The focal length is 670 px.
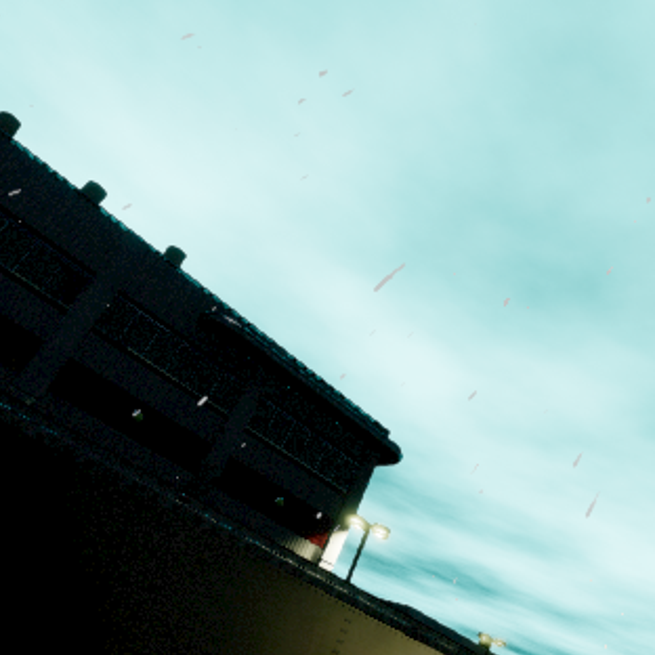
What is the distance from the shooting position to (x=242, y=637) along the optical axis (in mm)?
7471

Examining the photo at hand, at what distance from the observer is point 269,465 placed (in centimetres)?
3268

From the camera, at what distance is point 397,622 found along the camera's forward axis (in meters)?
8.76

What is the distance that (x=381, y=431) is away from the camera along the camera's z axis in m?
36.8

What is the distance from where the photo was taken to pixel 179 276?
101 ft

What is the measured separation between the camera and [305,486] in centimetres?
3375

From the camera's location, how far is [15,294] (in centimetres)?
2694

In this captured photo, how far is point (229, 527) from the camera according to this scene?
749cm

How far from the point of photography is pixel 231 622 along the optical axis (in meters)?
7.41
